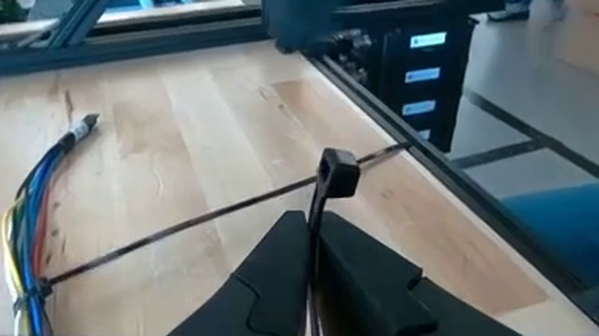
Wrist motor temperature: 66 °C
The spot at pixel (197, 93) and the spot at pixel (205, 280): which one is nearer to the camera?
the spot at pixel (205, 280)
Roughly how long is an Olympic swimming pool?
50 metres
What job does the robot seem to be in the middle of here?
Bundling wires with zip ties
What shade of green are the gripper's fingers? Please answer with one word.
Black
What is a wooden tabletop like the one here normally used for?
It gives people a flat surface to work on and put things on.
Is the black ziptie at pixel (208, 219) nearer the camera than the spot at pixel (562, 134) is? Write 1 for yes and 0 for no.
1
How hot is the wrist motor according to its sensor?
66 °C
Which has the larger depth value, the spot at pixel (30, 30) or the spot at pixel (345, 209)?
the spot at pixel (30, 30)
